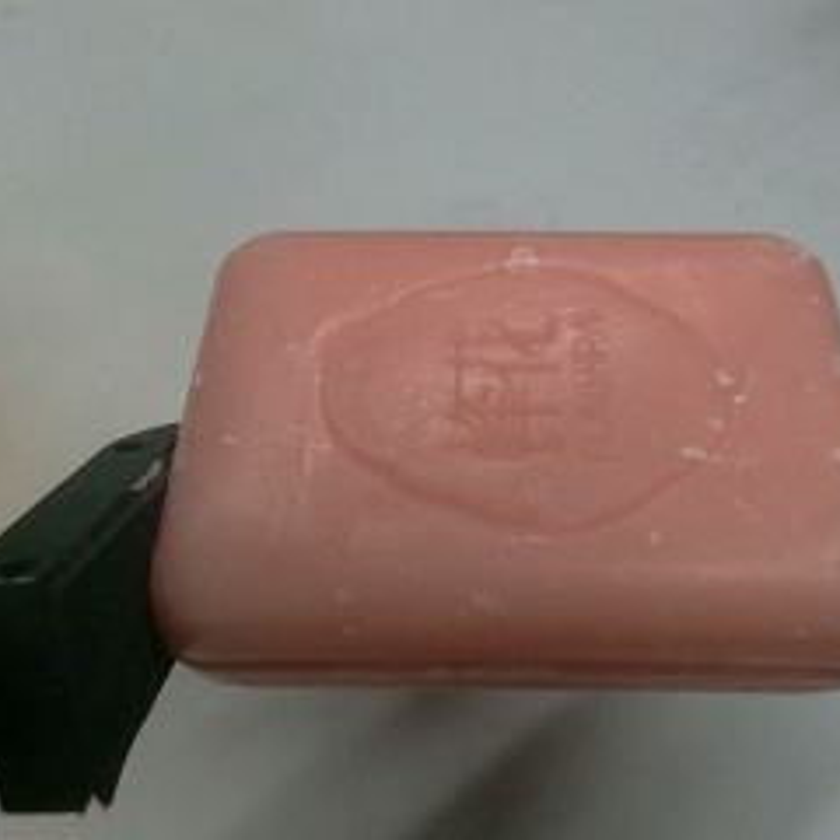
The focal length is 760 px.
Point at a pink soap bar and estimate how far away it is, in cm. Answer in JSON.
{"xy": [530, 481], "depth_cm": 7.4}
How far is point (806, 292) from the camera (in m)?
0.085
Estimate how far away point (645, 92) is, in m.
0.232
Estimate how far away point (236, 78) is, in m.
0.233
